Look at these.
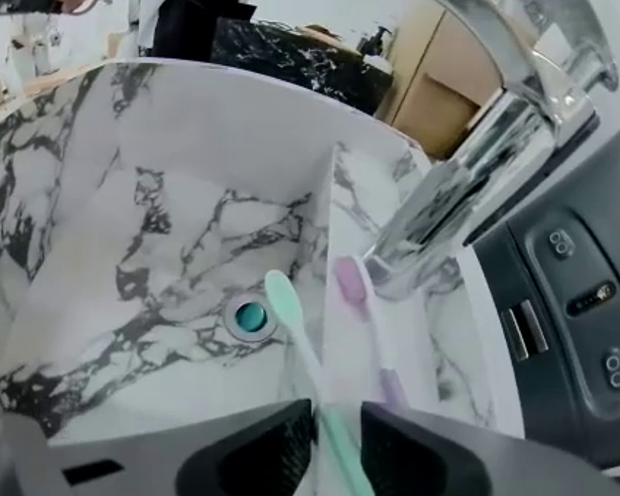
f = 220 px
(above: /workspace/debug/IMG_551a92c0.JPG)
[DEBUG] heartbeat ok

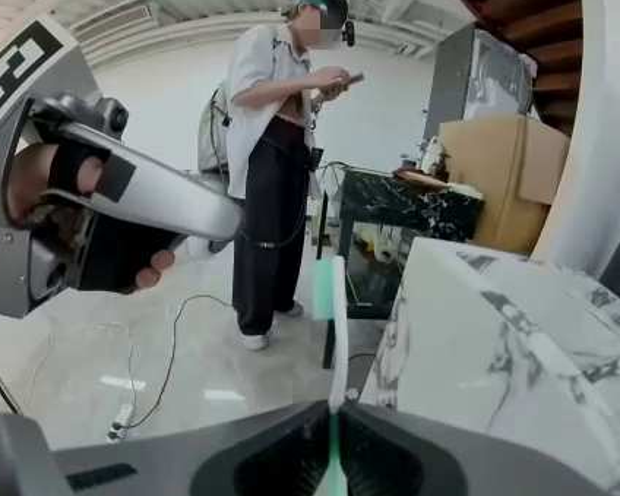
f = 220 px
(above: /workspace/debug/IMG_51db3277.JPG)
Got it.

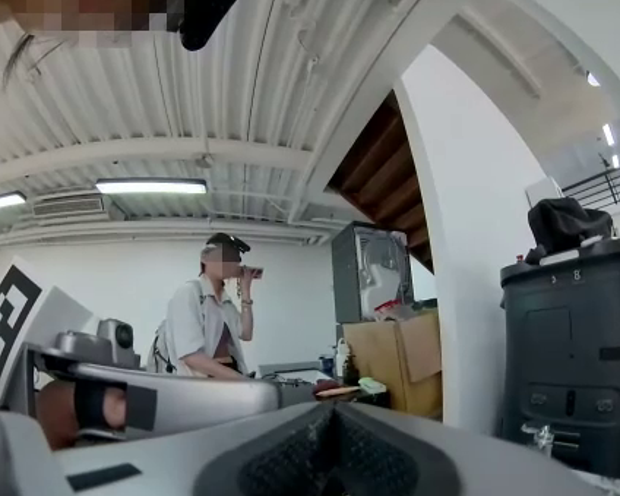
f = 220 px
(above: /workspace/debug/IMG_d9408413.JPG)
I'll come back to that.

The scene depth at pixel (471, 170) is 43.8 inches.
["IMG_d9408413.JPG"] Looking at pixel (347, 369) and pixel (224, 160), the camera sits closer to pixel (347, 369).
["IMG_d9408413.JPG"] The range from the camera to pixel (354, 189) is 101.2 inches.
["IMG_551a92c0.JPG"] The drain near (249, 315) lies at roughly 9.3 inches from the camera.
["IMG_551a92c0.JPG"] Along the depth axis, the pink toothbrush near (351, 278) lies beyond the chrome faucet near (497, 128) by 2.5 inches.
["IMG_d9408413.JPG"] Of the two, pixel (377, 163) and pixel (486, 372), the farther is pixel (377, 163).
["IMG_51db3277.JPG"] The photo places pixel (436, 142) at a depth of 36.2 inches.
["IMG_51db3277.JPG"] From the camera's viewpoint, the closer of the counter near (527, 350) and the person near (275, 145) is the counter.
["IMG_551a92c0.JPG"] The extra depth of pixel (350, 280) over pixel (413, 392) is 1.4 inches.
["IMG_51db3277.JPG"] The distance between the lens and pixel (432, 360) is 6.7 inches.
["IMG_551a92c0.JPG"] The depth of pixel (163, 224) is 10.7 inches.
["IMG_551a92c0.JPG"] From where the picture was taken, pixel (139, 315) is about 7.8 inches away.
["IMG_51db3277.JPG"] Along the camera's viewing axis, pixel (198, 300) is 56.5 inches out.
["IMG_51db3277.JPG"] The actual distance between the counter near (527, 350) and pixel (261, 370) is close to 42.0 inches.
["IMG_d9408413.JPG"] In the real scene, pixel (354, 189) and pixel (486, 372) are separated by 89.0 inches, point to point.
